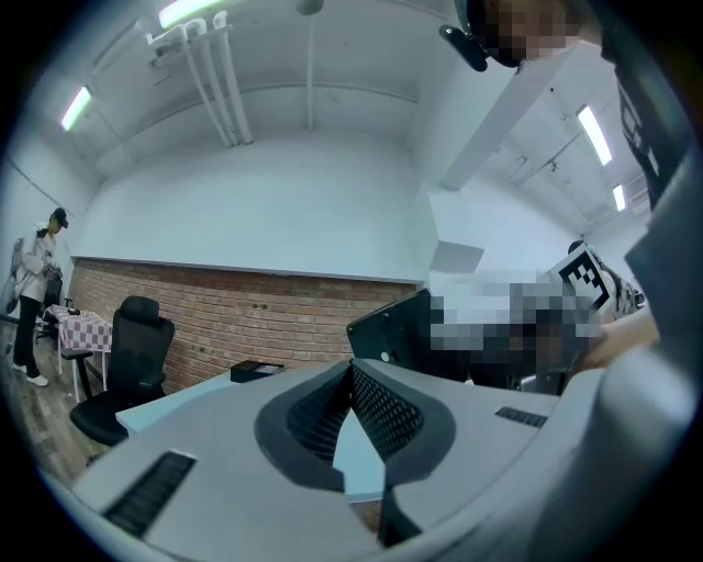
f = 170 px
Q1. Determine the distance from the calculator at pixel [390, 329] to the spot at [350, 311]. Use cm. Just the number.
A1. 90.9

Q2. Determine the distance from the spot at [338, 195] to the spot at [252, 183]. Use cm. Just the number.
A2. 71.9

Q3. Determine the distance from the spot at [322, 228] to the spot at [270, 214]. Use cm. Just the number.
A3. 38.9

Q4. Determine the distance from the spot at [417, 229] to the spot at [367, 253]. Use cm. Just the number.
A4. 43.9

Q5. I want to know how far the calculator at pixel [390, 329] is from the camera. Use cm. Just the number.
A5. 18.3

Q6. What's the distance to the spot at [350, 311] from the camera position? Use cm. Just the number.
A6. 107.6

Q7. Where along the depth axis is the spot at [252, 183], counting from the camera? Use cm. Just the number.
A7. 110.5

